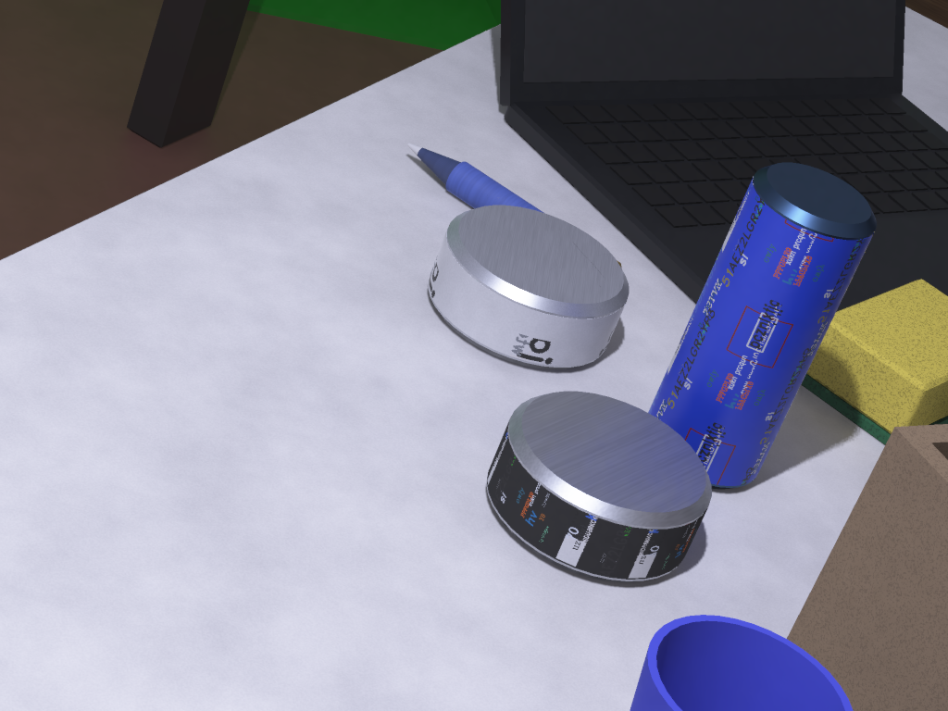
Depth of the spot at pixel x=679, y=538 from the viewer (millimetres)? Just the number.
953
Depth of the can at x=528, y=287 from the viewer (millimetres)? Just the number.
1055
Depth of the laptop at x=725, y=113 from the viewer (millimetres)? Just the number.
1336
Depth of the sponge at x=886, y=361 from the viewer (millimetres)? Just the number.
1106
